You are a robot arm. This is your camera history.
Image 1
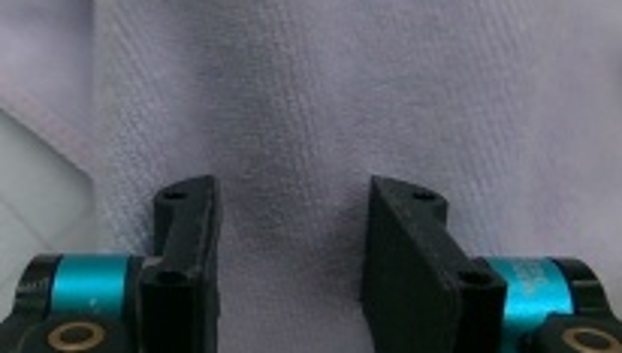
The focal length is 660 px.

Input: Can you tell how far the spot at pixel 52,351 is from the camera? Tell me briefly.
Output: Roughly 2.6 inches.
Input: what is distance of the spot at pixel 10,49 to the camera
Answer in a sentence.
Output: It's roughly 5.5 inches from the lens.
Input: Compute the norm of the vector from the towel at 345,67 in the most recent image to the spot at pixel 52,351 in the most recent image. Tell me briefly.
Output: ~2.7 inches
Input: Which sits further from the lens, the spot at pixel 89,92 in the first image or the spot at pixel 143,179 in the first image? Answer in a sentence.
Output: The spot at pixel 89,92 in the first image is the farther one.
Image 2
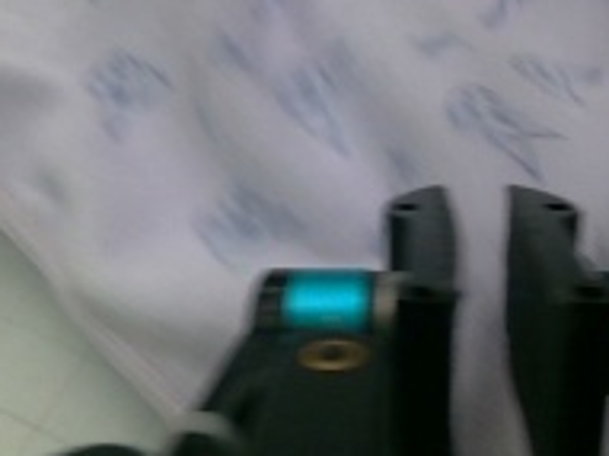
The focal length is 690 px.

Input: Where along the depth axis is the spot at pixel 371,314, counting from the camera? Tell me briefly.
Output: Somewhere near 3.1 inches.
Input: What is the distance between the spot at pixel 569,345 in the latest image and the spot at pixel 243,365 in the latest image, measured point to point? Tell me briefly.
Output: 1.4 inches or so.
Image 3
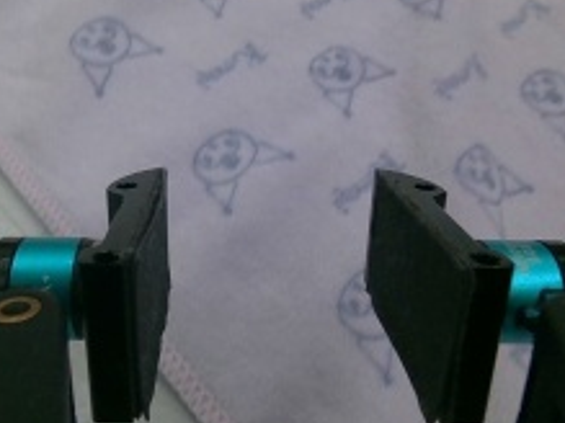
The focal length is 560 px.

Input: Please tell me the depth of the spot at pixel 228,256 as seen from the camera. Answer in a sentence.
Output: I'd estimate 6.0 inches.
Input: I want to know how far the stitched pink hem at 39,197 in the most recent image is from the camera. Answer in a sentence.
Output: That's 6.0 inches.
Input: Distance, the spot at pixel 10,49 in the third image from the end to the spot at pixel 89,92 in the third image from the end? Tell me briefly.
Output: Just about 0.8 inches.
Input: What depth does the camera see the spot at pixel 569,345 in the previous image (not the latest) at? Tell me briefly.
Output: Estimated at 3.0 inches.
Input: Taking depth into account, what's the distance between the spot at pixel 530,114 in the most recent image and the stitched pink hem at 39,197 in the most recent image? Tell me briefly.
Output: Somewhere around 6.3 inches.
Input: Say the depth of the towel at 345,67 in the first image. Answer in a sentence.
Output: The towel at 345,67 in the first image sits about 4.5 inches away.
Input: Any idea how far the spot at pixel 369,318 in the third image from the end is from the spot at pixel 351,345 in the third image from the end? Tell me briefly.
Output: About 0.2 inches, straight-line.
